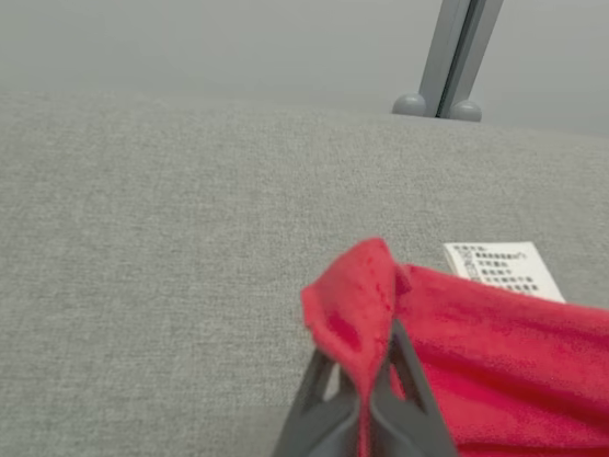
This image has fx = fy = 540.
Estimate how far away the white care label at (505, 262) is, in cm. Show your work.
Actual span ≈ 4.9 cm
Opposite edges: (444, 247), (551, 274)
Span in pixels = √((551 − 444)² + (274 − 247)²) = 110 px
Depth = focal length × actual span ÷ span in pixels = 540 × 4.9 ÷ 110 = 24.1 cm
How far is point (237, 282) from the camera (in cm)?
21.0
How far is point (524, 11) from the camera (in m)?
0.580
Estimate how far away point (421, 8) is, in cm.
56.6
